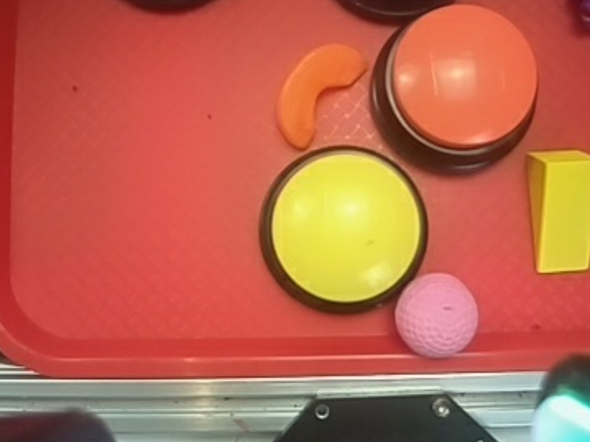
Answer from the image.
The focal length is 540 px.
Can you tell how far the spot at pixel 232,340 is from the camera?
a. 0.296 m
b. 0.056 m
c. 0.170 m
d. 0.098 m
a.
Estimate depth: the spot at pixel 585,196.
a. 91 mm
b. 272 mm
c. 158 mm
b.
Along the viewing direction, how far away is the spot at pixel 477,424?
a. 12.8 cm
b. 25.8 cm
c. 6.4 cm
b.
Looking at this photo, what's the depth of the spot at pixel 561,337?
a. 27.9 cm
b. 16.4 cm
a.
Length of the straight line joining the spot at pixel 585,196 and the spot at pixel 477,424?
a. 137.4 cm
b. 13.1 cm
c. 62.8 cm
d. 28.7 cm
b.
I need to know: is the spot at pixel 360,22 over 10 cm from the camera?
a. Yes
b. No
a.
